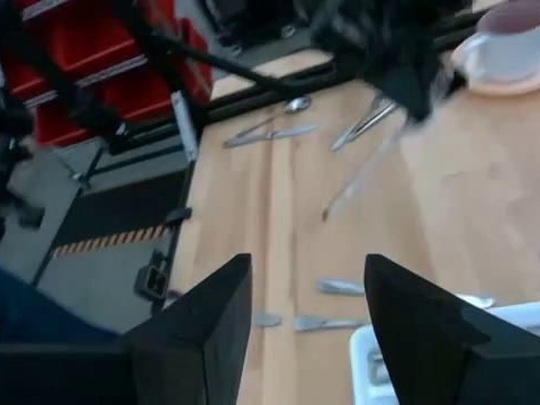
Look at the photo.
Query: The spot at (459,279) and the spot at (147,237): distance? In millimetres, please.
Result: 1828 millimetres.
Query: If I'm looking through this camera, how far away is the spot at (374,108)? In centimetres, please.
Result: 68.8 centimetres.
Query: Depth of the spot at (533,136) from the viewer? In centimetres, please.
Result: 52.0 centimetres.
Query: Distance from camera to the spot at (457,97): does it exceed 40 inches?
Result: Nope.
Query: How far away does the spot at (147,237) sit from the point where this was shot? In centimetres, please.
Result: 202.4 centimetres.
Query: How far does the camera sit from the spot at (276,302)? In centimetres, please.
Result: 52.4 centimetres.
